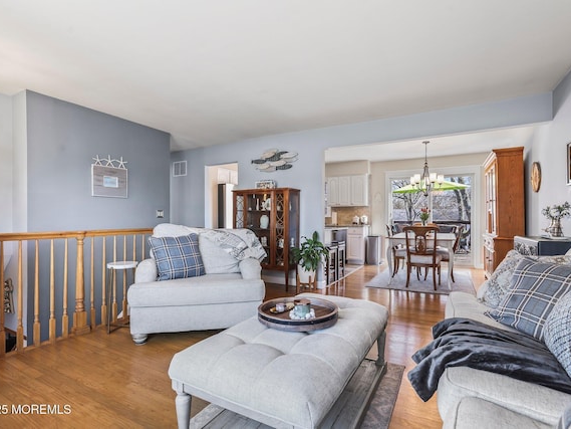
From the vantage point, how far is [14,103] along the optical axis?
3511 millimetres

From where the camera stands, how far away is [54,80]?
304cm

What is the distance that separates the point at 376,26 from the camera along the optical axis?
2.09 metres

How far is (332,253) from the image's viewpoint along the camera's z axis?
4863 millimetres

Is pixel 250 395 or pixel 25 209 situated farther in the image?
pixel 25 209

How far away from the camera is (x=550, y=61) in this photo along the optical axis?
2.52m

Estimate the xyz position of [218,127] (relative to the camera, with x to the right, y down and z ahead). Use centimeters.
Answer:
(-97, -127, 447)

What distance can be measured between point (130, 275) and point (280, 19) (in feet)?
12.4

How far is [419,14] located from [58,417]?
3143 millimetres

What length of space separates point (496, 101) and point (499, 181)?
135cm

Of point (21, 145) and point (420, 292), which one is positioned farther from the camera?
point (420, 292)

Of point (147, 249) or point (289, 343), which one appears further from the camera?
point (147, 249)

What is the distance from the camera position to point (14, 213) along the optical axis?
357 cm

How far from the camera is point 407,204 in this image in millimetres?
7020

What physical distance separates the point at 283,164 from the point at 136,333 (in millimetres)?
3126

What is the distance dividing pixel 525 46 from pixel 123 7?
287 centimetres

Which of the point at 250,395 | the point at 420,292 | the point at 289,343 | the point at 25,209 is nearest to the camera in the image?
the point at 250,395

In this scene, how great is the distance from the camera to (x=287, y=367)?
3.98 ft

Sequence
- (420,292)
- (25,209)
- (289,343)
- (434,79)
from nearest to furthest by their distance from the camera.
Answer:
(289,343) < (434,79) < (25,209) < (420,292)

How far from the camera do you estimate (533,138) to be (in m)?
3.89

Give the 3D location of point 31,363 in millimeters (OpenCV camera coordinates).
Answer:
(-1818, 1066, 2230)

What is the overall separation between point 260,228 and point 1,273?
120 inches

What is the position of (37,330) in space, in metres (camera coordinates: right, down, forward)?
(-2.02, 0.94, 2.54)
